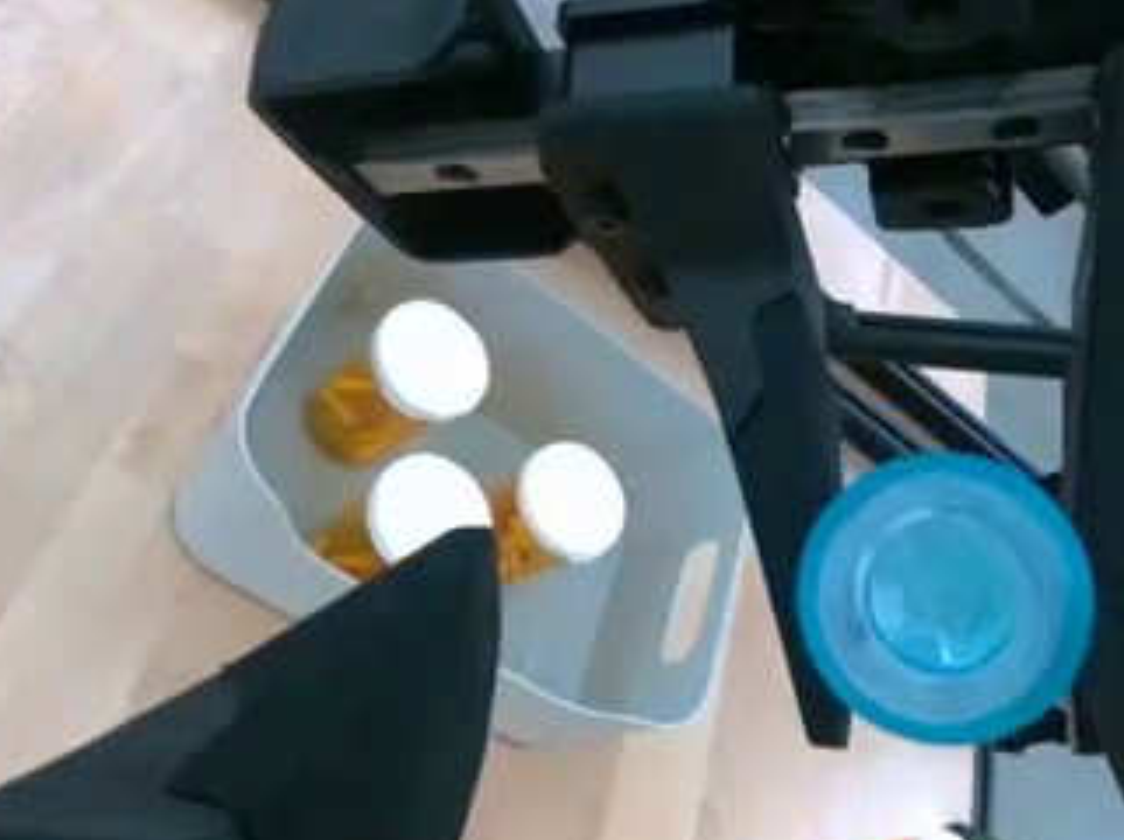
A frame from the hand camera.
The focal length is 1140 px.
Which way do you tap the small bottle @ (411, 386), left or right in this view, to open the gap between it and the cap @ (947, 572)? left
If someone blew on the cap @ (947, 572) from the side facing away from the middle of the photo, which way would it drift in the image, left or right? left
With only the camera's flash as light, would the small bottle @ (411, 386) receive less flash light than the cap @ (947, 572)? yes
